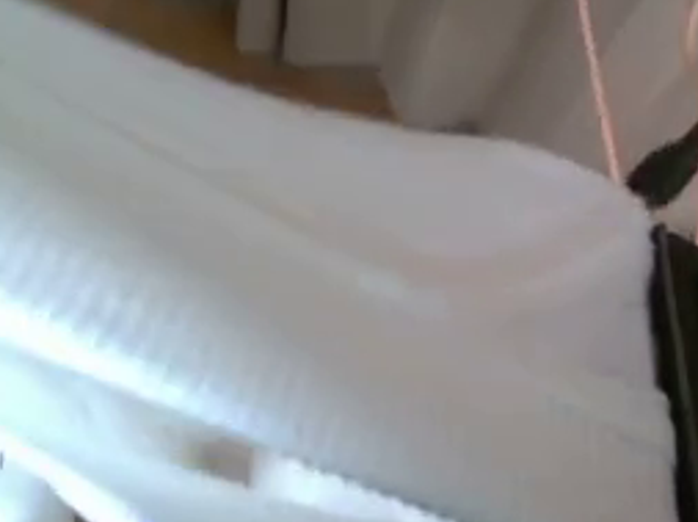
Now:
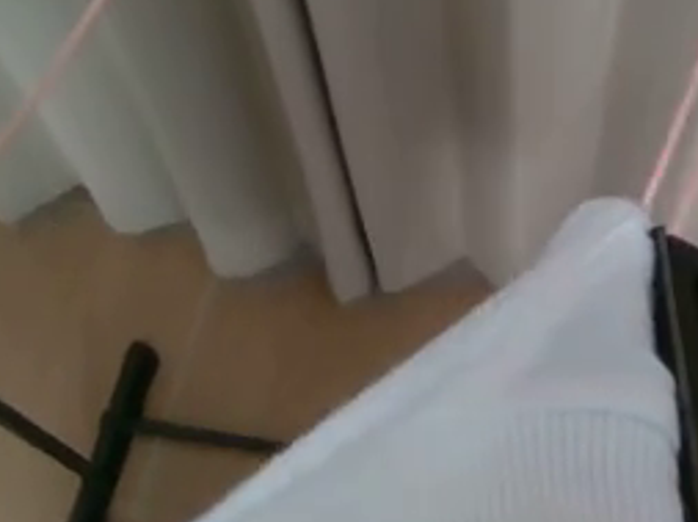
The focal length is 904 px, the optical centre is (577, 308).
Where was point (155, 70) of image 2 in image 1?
out of view
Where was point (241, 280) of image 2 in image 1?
out of view
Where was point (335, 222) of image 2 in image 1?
out of view
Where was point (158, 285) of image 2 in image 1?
out of view
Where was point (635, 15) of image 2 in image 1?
out of view
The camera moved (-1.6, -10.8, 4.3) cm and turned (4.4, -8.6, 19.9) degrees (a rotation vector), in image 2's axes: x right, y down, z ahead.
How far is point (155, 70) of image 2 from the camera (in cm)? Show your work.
Same point in image 1: out of view, so can't triangulate
Depth ≈ 95.5 cm
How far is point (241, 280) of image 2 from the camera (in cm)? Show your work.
Same point in image 1: out of view, so can't triangulate
Depth ≈ 139.2 cm
